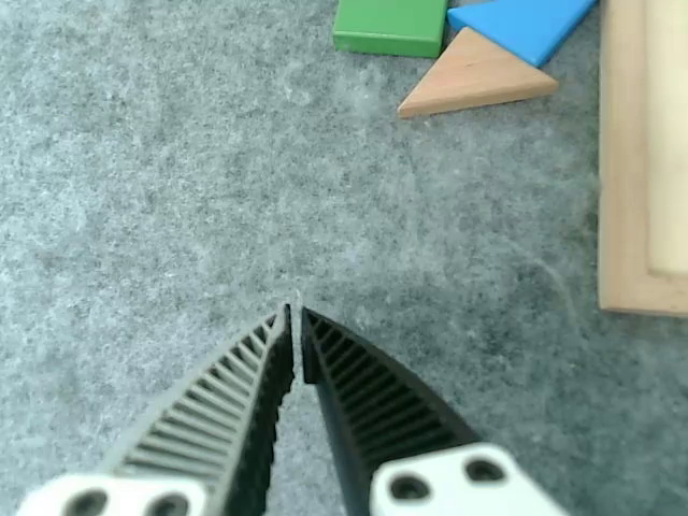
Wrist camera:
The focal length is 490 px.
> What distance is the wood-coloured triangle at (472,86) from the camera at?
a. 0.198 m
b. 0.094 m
b. 0.094 m
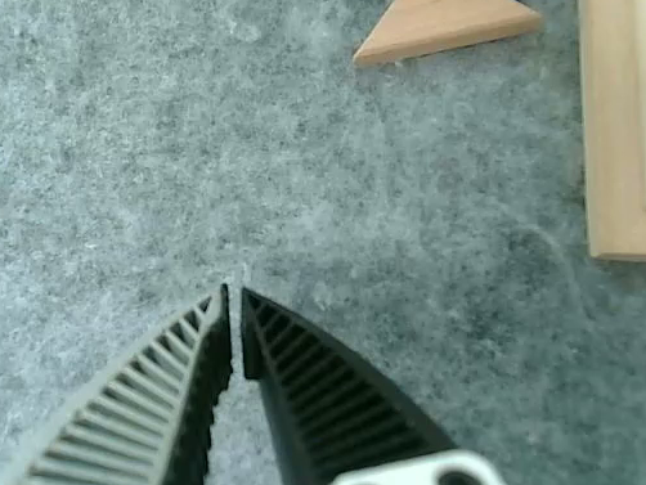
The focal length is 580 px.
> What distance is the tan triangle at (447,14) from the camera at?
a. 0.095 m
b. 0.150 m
a. 0.095 m
